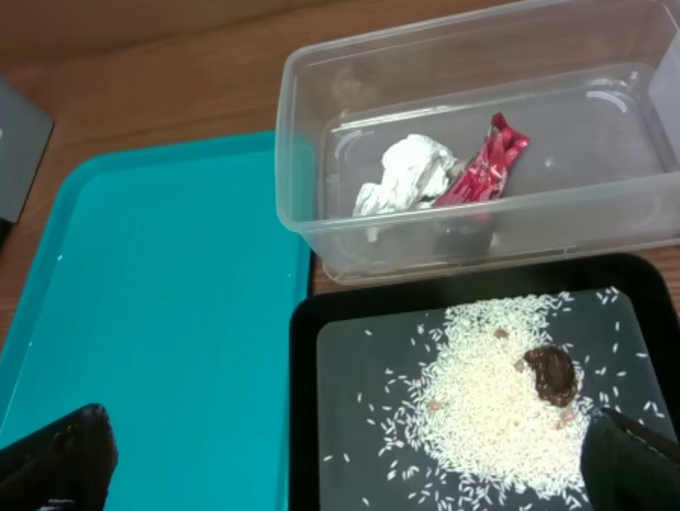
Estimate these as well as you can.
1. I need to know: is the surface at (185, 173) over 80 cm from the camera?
nope
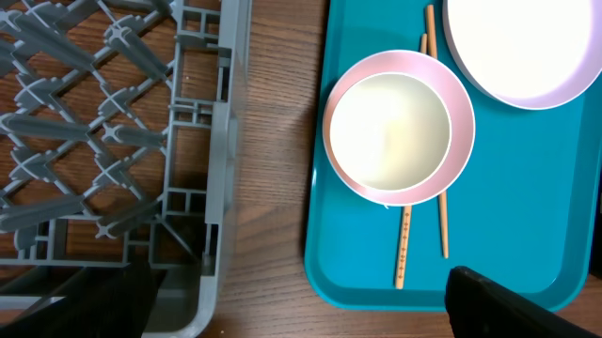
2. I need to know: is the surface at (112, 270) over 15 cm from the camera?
yep
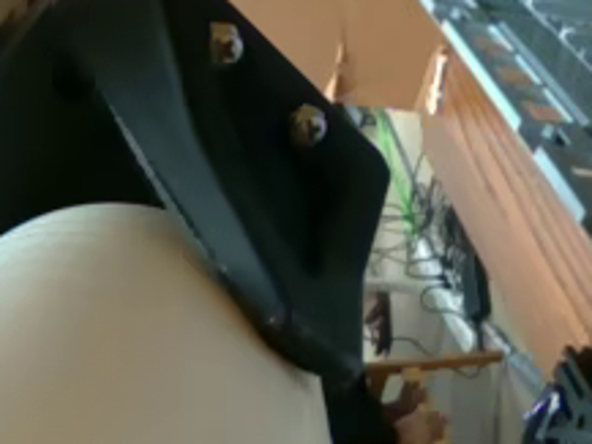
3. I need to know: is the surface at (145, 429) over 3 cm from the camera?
yep
